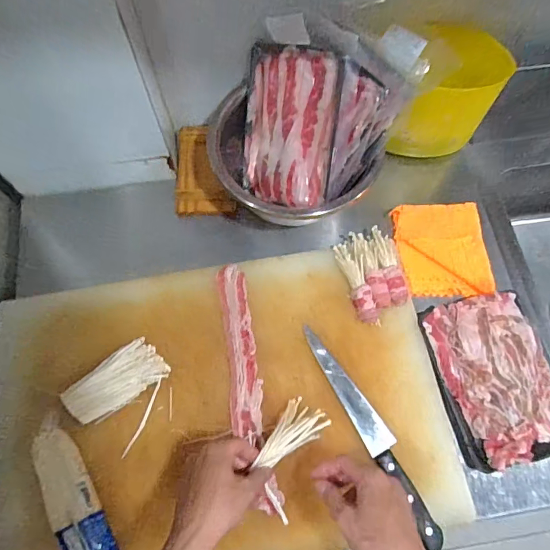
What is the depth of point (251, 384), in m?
0.59
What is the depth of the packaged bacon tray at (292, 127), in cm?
63.8
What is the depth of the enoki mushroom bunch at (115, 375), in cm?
57.7
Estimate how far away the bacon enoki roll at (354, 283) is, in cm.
63.7
